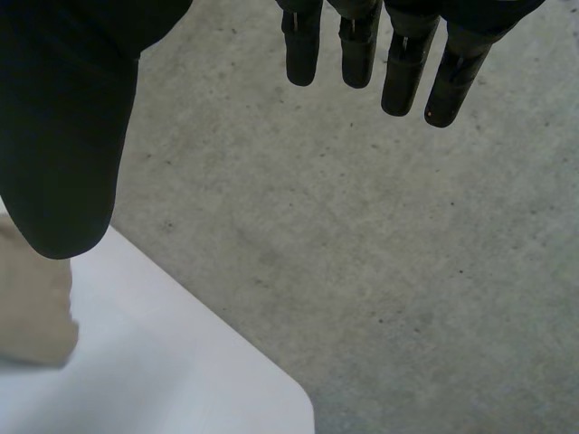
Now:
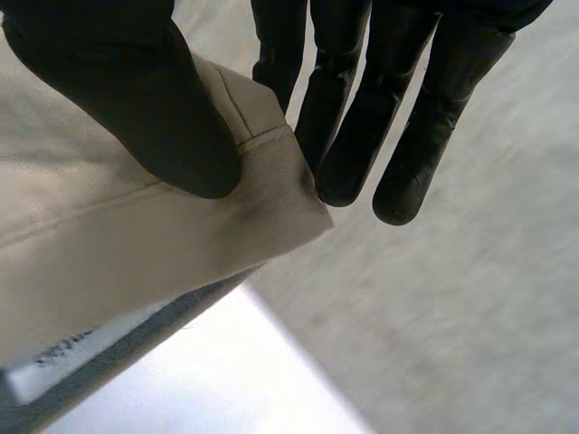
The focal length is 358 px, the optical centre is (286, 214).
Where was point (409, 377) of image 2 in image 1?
[266, 258]
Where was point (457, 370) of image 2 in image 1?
[307, 245]
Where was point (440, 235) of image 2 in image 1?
[290, 122]
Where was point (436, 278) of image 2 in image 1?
[288, 164]
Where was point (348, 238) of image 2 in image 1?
[202, 129]
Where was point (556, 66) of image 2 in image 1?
out of view
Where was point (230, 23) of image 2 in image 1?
out of view
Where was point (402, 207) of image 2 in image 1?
moved
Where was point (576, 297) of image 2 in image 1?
[397, 171]
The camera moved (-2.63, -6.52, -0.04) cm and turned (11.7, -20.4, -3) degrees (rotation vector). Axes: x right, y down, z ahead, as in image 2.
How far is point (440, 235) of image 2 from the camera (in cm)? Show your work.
Same point in image 1: (290, 122)
Lens distortion: small
With the camera's turn undone = (290, 122) rotated by (-11.7, 20.4, 3) degrees = (425, 198)
Parallax in y = 198 - 235 = -37 px
Pixels from centre = 198 - 214 = -16 px
Depth = (focal length * move down - pixels from centre * move ahead) / parallax = (358 * (-6.52) - (-16) * (-0.04)) / (-37) = (-2334.16 - 0.64) / (-37) = -2334.8 / (-37) = 63.1 cm
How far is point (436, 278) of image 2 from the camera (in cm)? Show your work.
Same point in image 1: (288, 164)
Lens distortion: small
With the camera's turn undone = (288, 164) rotated by (-11.7, 20.4, 3) degrees = (422, 241)
Parallax in y = 241 - 278 = -37 px
Pixels from centre = 241 - 214 = 27 px
Depth = (focal length * move down - pixels from centre * move ahead) / parallax = (358 * (-6.52) - 27 * (-0.04)) / (-37) = (-2334.16 - (-1.08)) / (-37) = -2333.08 / (-37) = 63.1 cm
